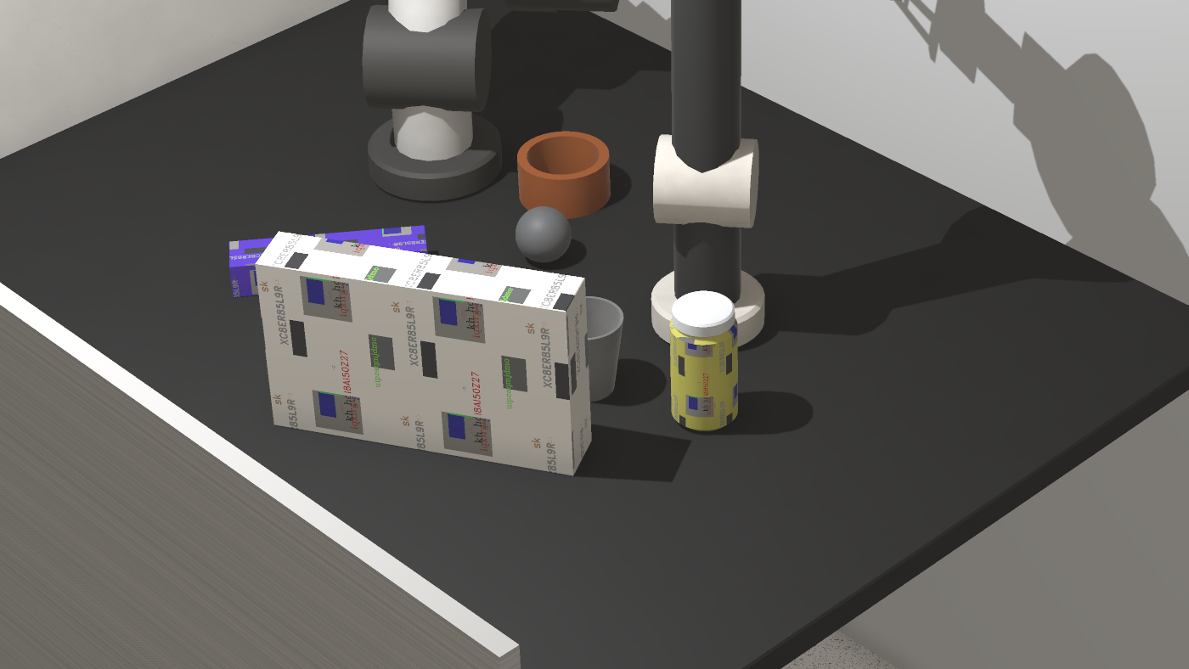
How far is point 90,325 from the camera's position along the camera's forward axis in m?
2.91

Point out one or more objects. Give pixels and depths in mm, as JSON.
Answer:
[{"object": "jar", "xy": [704, 361], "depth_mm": 2686}]

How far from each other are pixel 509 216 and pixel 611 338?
35.1cm

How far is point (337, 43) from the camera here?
11.027 ft

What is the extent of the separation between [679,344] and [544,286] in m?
0.15

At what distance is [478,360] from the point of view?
264.6cm

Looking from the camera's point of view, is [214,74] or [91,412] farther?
[214,74]

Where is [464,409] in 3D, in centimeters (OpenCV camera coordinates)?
(-11.9, 6.9, 268.5)

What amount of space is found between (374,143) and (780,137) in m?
0.44

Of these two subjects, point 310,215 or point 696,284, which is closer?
point 696,284

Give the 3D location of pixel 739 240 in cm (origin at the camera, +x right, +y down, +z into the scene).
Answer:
(13.9, -9.0, 281.5)

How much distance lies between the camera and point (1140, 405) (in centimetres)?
276.0

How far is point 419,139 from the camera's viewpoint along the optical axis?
10.066ft

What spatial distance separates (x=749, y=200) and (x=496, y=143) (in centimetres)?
44.2

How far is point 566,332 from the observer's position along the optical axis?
2.60 meters

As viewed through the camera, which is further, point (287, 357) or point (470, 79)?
point (470, 79)

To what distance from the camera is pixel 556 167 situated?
3108mm

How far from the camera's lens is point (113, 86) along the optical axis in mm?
3247
